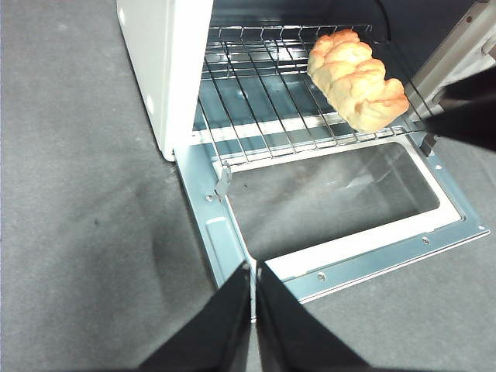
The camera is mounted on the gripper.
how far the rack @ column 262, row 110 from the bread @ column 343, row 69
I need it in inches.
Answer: Measured point to point, the rack @ column 262, row 110 and the bread @ column 343, row 69 are 4.2 inches apart.
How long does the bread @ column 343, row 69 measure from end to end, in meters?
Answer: The length of the bread @ column 343, row 69 is about 0.118 meters.
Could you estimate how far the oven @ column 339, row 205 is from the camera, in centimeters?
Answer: From the viewpoint of this photo, the oven @ column 339, row 205 is 39.2 centimeters away.
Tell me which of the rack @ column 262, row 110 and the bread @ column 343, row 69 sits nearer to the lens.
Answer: Of the rack @ column 262, row 110 and the bread @ column 343, row 69, the shallower in depth is the bread.
